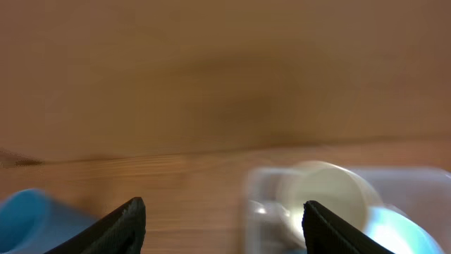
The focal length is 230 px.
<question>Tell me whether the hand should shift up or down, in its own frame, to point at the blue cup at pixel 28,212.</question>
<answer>down</answer>
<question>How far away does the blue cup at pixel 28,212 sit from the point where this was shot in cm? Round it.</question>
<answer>38</answer>
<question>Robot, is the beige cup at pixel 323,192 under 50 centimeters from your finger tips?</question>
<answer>yep</answer>
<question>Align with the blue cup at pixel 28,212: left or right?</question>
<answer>left</answer>
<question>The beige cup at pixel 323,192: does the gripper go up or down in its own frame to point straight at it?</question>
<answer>down</answer>
